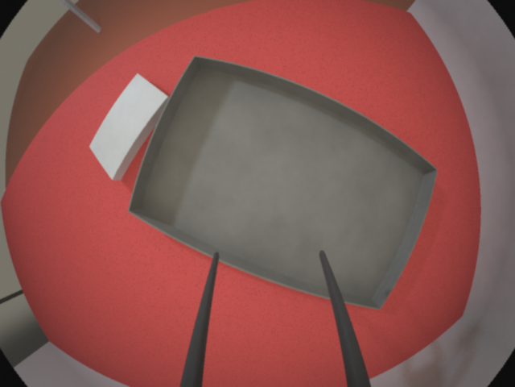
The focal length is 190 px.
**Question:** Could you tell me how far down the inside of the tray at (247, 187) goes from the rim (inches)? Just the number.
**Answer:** 1.1

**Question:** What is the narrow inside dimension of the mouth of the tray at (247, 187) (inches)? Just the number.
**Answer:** 8.5

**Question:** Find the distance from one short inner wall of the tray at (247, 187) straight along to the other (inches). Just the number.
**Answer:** 14.6

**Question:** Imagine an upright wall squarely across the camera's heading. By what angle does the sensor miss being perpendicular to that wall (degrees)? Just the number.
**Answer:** 3

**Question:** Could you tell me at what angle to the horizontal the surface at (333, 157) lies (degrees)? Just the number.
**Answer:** 0

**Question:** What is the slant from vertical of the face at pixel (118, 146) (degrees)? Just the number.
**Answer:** 90

